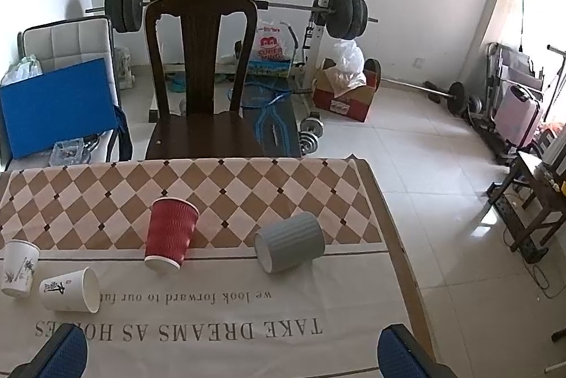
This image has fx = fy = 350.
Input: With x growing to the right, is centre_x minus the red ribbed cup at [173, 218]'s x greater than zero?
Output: yes
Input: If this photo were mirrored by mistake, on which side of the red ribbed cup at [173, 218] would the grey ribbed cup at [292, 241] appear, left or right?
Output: left
